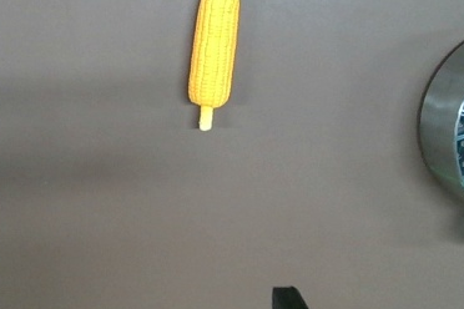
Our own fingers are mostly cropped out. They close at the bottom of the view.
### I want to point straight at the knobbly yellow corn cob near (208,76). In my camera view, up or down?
up

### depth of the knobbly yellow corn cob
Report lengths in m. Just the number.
0.551

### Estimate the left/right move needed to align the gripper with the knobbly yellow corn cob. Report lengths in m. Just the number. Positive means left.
-0.066

